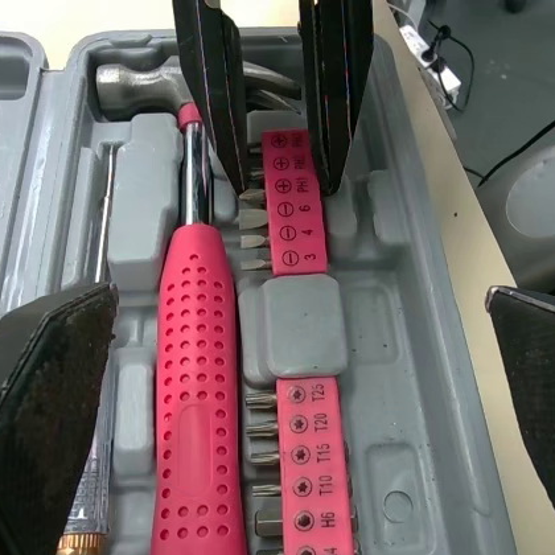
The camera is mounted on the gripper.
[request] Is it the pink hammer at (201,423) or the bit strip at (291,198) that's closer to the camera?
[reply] the pink hammer
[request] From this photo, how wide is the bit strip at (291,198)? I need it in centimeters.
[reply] 1.7 centimetres
